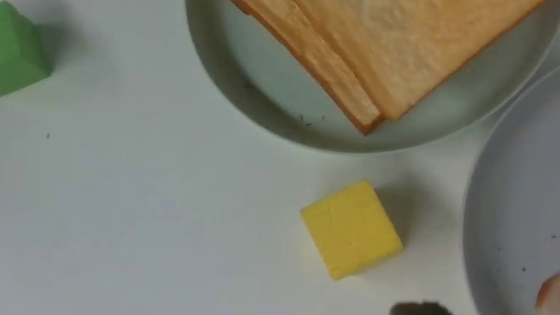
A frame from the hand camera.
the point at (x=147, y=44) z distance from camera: 0.426 m.
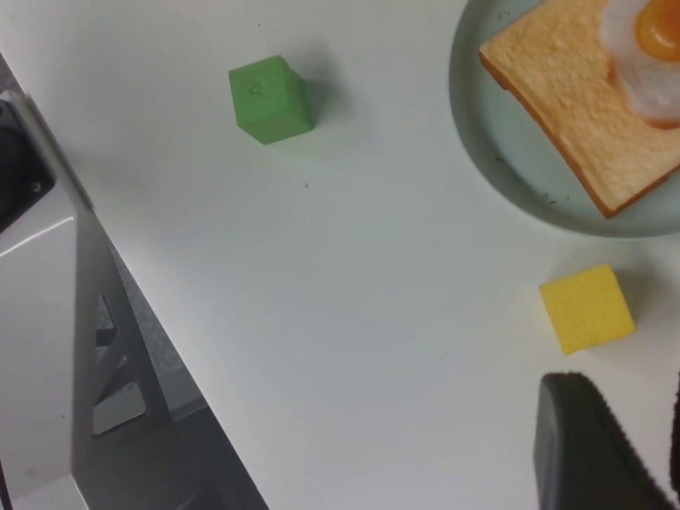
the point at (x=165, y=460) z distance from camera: 0.636 m.
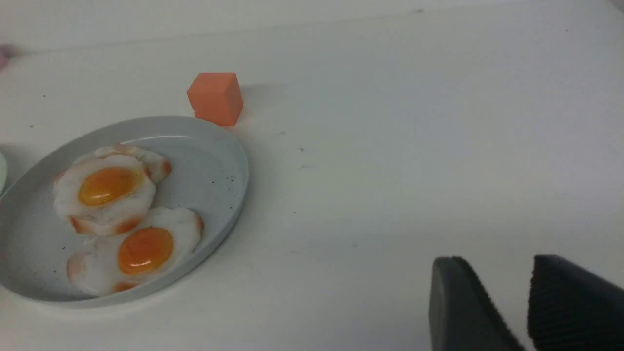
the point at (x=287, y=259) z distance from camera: 0.286 m.
